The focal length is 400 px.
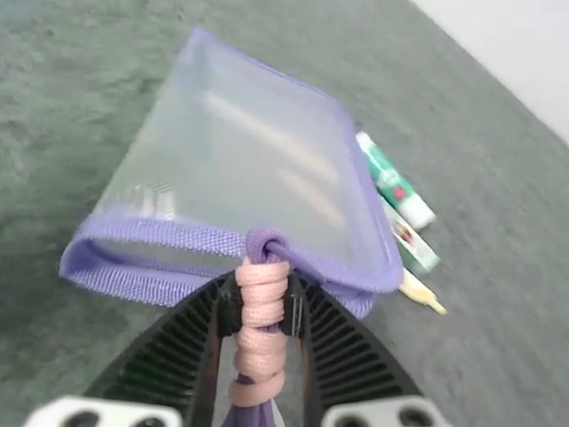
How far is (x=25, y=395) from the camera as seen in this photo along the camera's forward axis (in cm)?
18.5

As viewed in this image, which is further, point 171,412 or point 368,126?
point 368,126

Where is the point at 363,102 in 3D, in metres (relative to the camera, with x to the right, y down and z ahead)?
(0.060, -0.096, 0.348)

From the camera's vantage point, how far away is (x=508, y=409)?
259 mm

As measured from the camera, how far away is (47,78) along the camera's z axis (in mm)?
261

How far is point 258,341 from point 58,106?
0.22 m

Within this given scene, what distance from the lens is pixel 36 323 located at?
7.83 inches

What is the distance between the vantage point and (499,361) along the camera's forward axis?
0.897ft

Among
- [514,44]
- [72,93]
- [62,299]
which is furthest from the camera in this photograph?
[514,44]

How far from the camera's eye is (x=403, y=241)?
0.28m

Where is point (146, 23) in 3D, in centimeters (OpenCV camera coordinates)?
(-11.3, -14.6, 30.9)

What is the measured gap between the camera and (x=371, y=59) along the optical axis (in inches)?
14.92

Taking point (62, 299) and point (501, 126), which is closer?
point (62, 299)

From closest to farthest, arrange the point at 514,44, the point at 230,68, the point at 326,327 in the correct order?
the point at 326,327 < the point at 230,68 < the point at 514,44

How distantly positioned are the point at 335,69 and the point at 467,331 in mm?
238

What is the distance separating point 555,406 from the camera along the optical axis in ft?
0.89

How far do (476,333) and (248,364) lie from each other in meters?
0.21

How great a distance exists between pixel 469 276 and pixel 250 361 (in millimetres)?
229

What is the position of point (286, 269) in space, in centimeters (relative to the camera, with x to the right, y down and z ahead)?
(-0.2, 1.7, 12.7)

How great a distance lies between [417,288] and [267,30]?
24.8cm

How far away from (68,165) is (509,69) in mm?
421

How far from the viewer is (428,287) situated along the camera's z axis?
282 mm

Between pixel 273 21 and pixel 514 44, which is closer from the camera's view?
pixel 273 21
